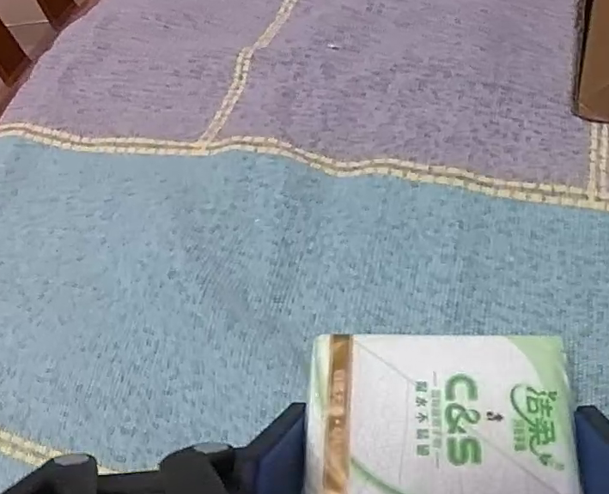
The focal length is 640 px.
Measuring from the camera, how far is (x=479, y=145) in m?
0.211

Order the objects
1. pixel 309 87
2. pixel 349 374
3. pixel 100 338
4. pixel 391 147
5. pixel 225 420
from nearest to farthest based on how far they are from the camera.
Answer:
pixel 349 374 → pixel 225 420 → pixel 100 338 → pixel 391 147 → pixel 309 87

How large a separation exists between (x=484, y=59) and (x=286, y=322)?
5.18 inches

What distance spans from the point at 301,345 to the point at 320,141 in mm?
80

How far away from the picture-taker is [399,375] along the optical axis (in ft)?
0.468

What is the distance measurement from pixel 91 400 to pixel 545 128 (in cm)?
17.6

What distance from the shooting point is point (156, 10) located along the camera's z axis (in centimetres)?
30.3

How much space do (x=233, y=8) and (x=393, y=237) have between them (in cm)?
16.1

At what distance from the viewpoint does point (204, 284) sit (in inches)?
7.82

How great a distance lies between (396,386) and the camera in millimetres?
141

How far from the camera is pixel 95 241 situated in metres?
0.221

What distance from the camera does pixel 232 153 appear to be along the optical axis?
0.230m

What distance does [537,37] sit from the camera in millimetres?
241

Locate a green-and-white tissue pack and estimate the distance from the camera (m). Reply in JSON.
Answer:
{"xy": [445, 432], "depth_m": 0.133}

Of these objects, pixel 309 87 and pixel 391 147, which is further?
pixel 309 87

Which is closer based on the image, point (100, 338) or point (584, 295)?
point (584, 295)

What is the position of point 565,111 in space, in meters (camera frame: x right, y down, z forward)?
(0.093, -0.050, 0.215)

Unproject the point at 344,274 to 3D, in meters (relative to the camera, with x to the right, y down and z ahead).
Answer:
(0.012, 0.008, 0.191)
